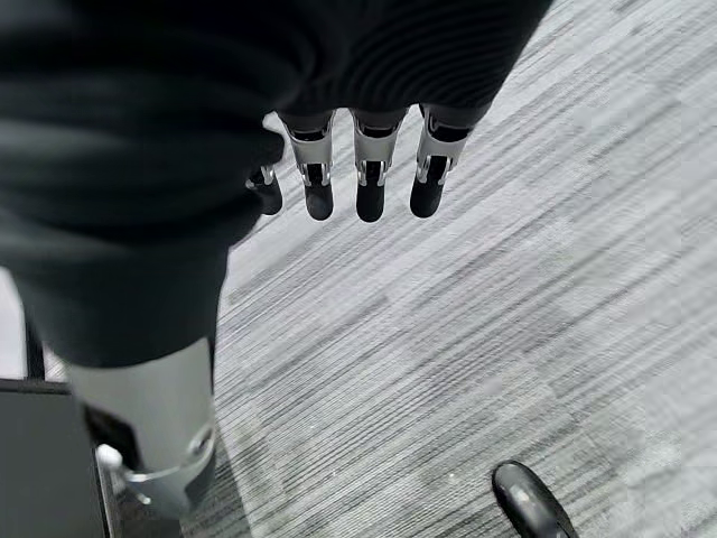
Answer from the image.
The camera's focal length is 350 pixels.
Of pixel column 646, row 317 and pixel column 642, row 67, the camera is farther from pixel column 642, row 67.
In camera coordinates, pixel column 230, row 441 has a depth of 0.722 metres.
The estimated depth of pixel column 495, row 230 from the camera is 0.658 metres.
Relative to the camera, pixel column 327, row 406 sits at a depth of 0.674 metres.
